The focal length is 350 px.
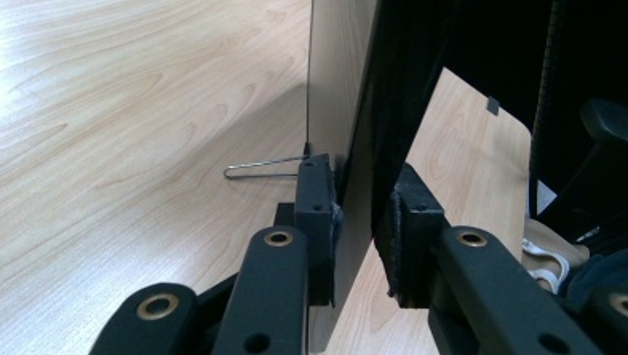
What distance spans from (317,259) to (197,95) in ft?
0.962

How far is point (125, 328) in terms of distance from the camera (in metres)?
0.054

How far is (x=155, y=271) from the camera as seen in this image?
230 mm

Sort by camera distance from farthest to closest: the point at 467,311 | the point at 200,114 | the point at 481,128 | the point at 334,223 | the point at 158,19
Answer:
the point at 481,128, the point at 158,19, the point at 200,114, the point at 334,223, the point at 467,311

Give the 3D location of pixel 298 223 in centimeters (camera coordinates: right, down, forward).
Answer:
(-0.4, 1.1, 8.1)

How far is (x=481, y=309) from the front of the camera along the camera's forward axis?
55 millimetres

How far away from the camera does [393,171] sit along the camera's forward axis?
0.253 ft

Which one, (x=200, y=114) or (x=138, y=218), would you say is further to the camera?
(x=200, y=114)

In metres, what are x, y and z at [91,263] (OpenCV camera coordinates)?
(-0.140, 0.054, 0.218)

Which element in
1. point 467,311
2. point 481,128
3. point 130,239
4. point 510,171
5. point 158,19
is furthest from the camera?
point 481,128

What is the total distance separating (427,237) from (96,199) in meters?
0.241

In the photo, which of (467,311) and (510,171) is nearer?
(467,311)

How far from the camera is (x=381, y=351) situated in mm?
258

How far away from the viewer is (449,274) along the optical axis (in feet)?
0.224

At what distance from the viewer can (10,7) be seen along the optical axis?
0.309 meters

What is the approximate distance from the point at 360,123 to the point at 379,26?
0.020 m

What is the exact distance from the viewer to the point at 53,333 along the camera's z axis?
0.192 metres

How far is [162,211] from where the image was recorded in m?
0.255

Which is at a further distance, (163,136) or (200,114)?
(200,114)

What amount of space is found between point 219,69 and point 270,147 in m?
0.109

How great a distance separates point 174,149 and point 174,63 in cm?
11.0

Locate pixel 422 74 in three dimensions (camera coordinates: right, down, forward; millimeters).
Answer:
(19, -18, 61)

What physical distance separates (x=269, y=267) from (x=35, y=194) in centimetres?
23.9
